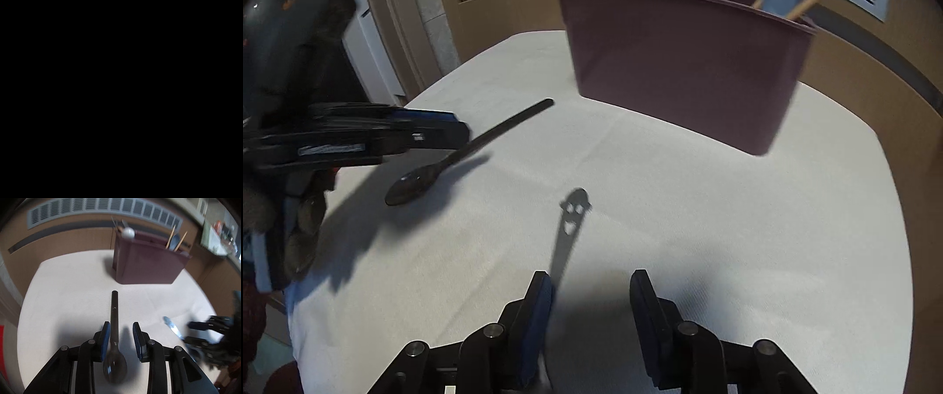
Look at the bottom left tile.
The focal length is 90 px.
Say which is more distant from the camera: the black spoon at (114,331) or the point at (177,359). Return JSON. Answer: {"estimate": "black spoon at (114,331)"}
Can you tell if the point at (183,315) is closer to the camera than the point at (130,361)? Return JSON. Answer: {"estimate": false}
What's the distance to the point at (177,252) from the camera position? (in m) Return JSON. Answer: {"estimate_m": 0.148}
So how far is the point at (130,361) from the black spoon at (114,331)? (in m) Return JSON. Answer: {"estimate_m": 0.054}
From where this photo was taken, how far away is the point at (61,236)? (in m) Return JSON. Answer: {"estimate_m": 0.198}
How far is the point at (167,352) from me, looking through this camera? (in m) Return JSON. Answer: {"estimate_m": 0.066}
